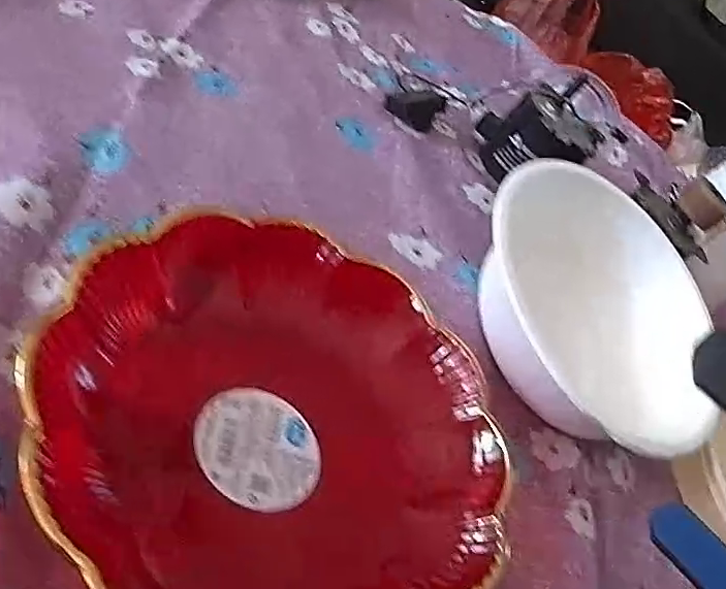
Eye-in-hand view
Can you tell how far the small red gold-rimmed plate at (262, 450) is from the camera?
203 millimeters
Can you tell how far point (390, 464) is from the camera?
221 millimeters
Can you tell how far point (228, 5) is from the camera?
379 millimeters
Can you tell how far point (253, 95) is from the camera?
325 millimeters
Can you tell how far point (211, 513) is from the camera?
180 millimeters
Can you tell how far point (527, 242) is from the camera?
293 millimeters
